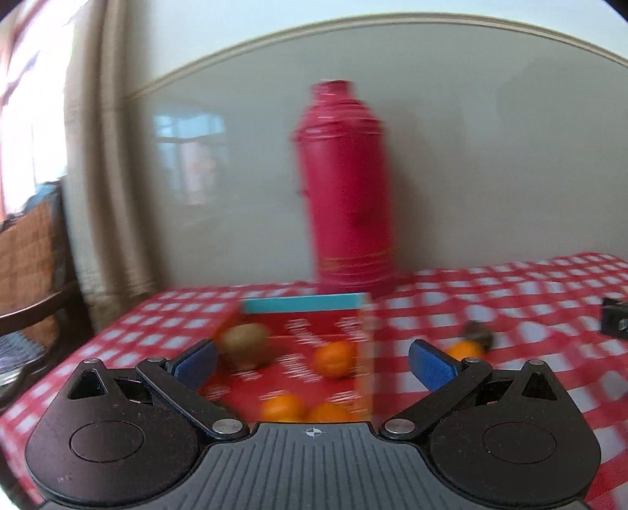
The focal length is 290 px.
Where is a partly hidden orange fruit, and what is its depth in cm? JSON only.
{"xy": [334, 360], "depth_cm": 27.9}
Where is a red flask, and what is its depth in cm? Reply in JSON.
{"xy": [338, 142], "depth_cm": 38.4}
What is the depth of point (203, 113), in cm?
56.4
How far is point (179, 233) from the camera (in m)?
0.664
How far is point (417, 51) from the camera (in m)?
0.437
